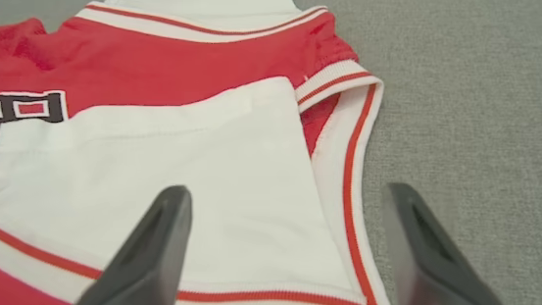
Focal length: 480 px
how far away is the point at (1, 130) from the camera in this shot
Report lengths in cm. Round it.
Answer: 22 centimeters
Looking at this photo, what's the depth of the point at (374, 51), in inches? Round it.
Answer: 11 inches
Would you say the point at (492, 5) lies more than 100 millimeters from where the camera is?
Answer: yes
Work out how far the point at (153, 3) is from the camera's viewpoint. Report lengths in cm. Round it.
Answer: 31 centimeters
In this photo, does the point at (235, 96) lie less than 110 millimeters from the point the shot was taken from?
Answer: no
